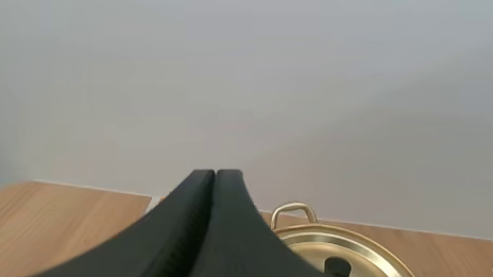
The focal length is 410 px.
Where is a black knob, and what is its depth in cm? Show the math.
Position in the image: (337, 266)
Edges: (325, 263), (349, 271)
Apparent size = √((349 - 325)² + (271 - 263)²) = 25 px
Real size ≈ 2.1 cm
Distance from the camera = focal length · real size / apparent size = 410 · 2.1 / 25 = 34.4 cm
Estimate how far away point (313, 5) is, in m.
0.471
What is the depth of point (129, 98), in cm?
52.8
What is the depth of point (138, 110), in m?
0.534
